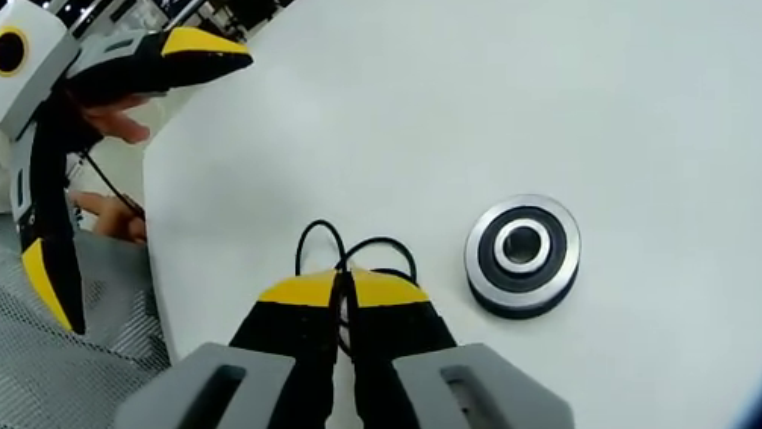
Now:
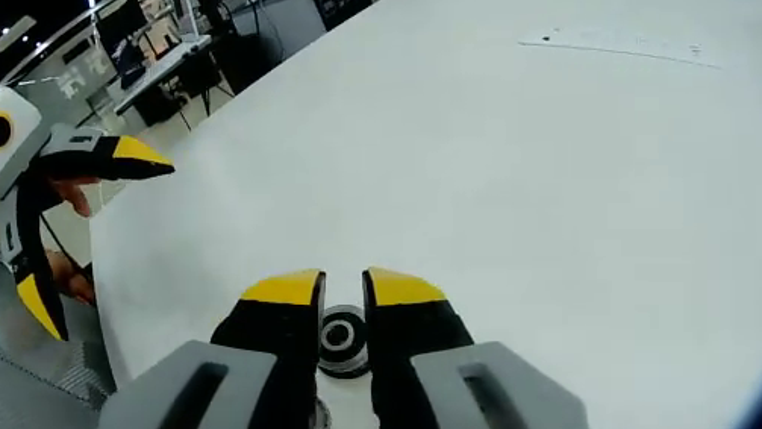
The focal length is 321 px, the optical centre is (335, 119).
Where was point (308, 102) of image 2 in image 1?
out of view
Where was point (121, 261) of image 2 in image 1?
[174, 193]
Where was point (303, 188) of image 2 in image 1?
[404, 66]
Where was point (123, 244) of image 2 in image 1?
[176, 173]
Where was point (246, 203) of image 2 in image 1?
[328, 96]
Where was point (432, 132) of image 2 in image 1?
out of view
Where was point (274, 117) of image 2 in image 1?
[349, 4]
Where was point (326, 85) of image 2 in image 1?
out of view
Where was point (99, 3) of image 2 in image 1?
out of view
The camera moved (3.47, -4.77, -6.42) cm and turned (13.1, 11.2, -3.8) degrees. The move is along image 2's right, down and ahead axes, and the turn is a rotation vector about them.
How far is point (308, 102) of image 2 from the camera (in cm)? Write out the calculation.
Match in image 1: out of view, so can't triangulate
Depth by eye ~ 44.3 cm
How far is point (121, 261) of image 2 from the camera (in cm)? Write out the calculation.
Match in image 1: (174, 193)
Lens distortion: too large to triangulate
Depth by eye ~ 29.2 cm
